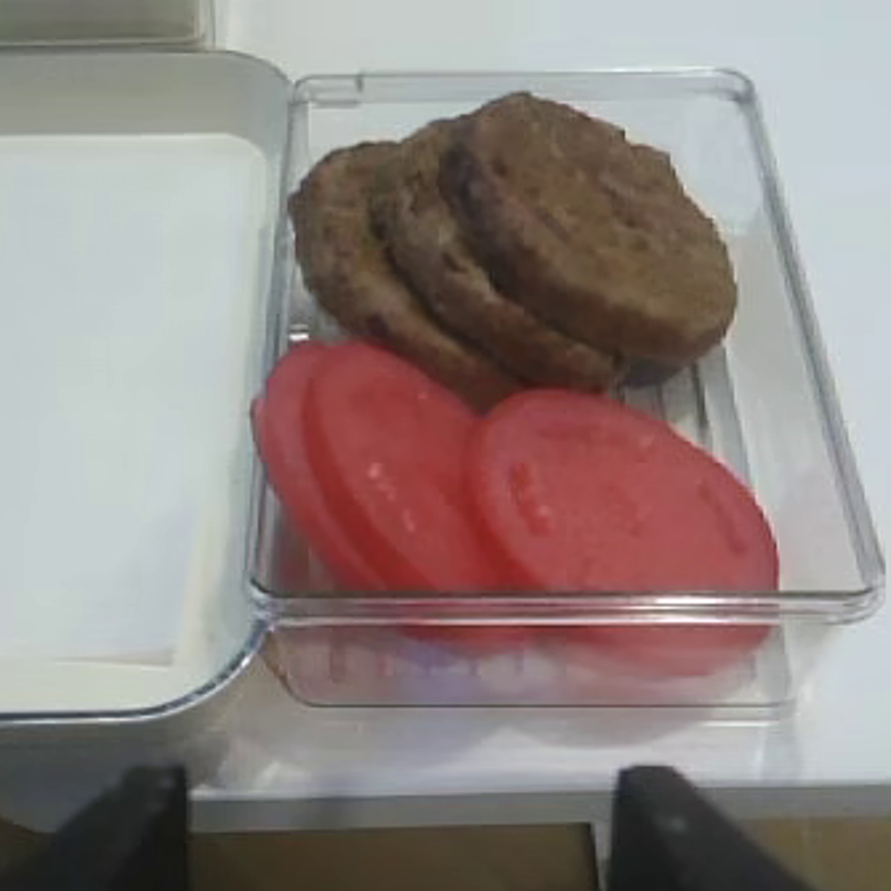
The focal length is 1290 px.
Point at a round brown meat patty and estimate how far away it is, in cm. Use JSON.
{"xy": [583, 222], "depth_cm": 34.2}
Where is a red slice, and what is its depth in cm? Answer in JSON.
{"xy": [280, 432], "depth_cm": 28.0}
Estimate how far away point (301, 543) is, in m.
0.286
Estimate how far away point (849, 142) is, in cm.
44.5
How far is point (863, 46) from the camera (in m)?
0.479
